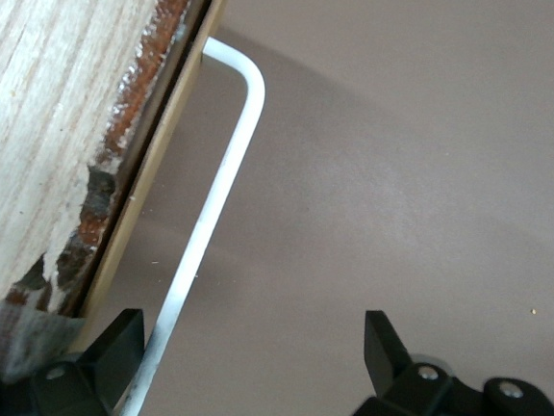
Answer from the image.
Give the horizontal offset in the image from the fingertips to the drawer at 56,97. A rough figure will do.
53 mm left
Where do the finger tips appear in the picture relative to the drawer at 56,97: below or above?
below
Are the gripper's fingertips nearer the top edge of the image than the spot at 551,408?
yes
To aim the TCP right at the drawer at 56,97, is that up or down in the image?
up
